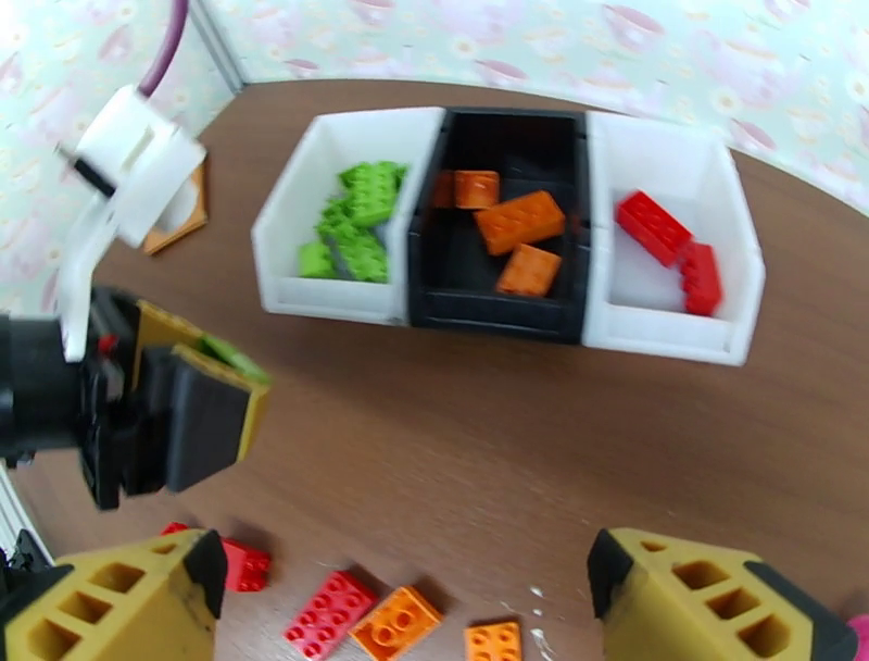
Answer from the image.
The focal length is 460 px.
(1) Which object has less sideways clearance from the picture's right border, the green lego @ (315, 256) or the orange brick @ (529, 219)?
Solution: the orange brick
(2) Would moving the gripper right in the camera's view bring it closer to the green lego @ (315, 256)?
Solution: no
